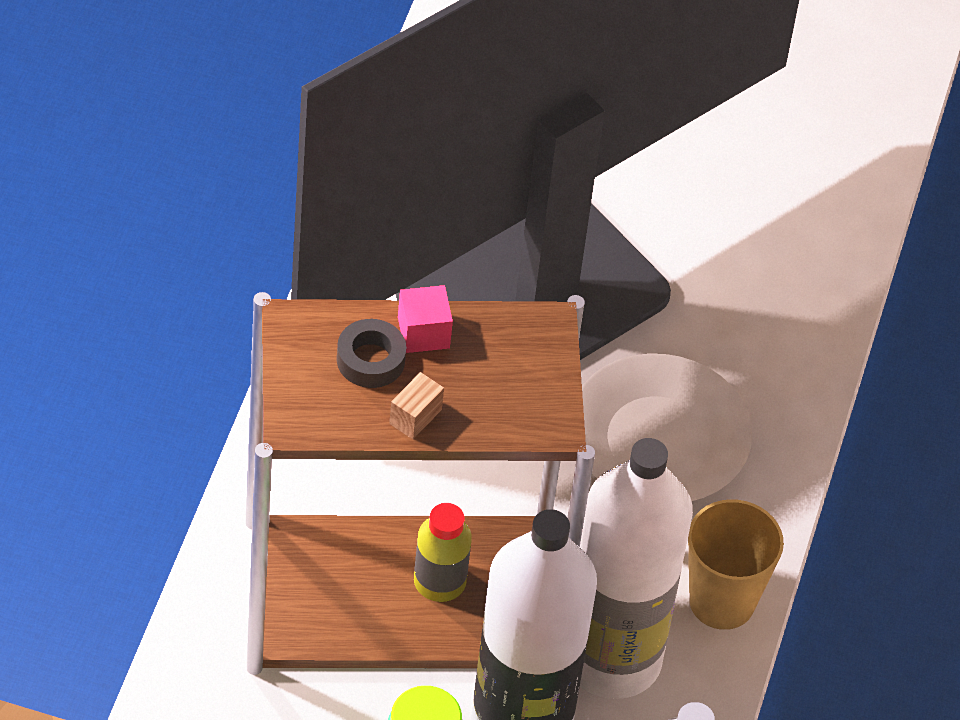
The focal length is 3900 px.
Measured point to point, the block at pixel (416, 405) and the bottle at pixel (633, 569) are 0.25 m apart.
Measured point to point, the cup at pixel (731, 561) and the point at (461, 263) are 0.41 m apart.
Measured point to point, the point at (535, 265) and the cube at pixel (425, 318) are 0.40 m apart.
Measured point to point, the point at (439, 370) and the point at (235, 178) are 1.45 m apart.
